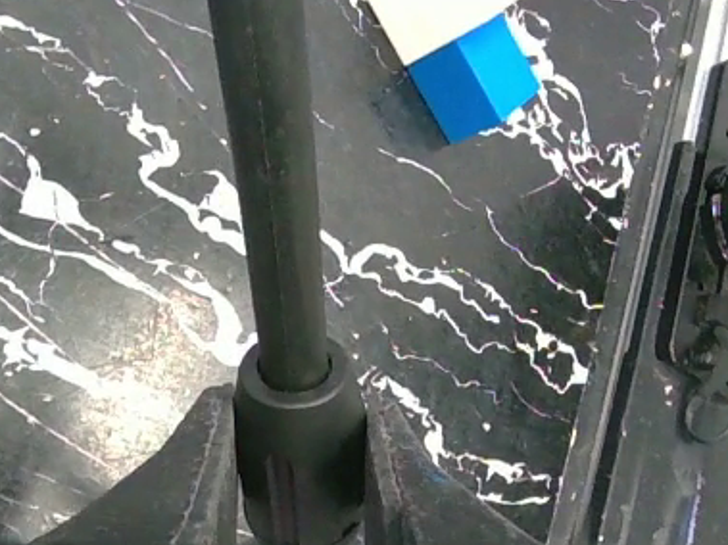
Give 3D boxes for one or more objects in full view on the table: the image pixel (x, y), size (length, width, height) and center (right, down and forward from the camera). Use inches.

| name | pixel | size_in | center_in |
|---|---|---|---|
| blue block | [473, 83] | [1.5, 1.3, 1.3] | [1.7, -3.2, 12.9] |

